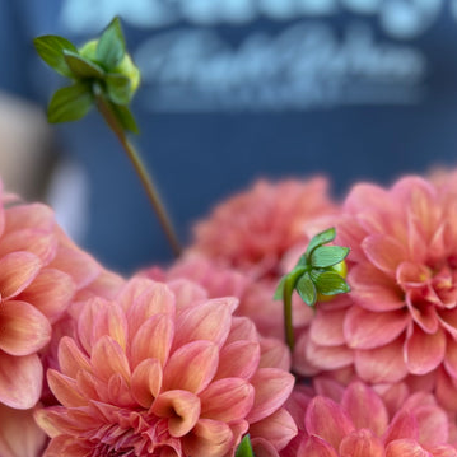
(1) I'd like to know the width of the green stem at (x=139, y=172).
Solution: 0.2 inches
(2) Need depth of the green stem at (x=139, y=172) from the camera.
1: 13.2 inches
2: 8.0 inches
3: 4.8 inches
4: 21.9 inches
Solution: 4
